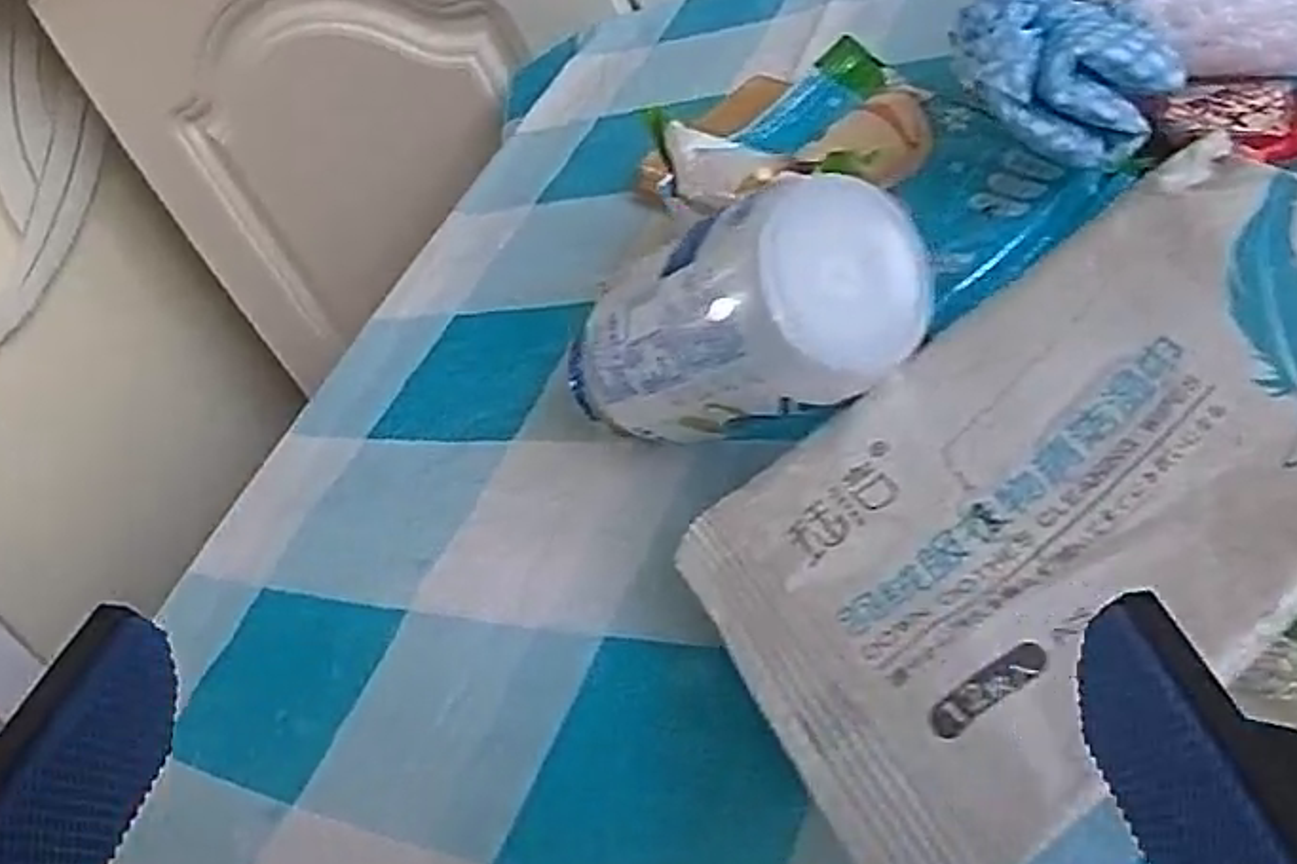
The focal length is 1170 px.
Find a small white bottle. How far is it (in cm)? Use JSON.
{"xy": [792, 299], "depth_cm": 19.1}
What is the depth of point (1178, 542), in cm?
15.4
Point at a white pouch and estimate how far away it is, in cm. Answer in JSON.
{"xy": [1256, 350], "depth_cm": 16.5}
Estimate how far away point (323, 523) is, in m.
0.309
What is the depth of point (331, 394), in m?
0.363
